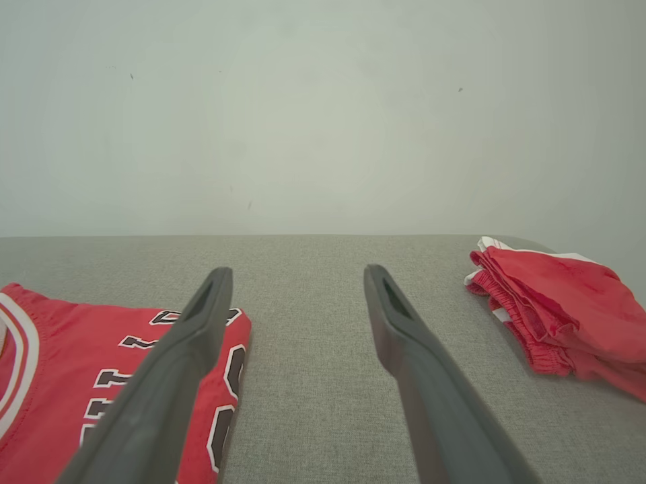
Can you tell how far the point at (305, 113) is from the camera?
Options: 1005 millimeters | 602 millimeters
602 millimeters
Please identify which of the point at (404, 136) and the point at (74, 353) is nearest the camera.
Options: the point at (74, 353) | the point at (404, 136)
the point at (74, 353)
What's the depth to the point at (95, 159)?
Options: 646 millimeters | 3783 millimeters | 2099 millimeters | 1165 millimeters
646 millimeters
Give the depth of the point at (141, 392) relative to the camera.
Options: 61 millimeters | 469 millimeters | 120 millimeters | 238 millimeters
61 millimeters
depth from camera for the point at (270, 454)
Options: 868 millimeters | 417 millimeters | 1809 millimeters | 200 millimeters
200 millimeters
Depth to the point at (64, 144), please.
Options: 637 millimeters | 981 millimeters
637 millimeters
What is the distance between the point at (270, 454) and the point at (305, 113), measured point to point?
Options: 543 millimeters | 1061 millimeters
543 millimeters
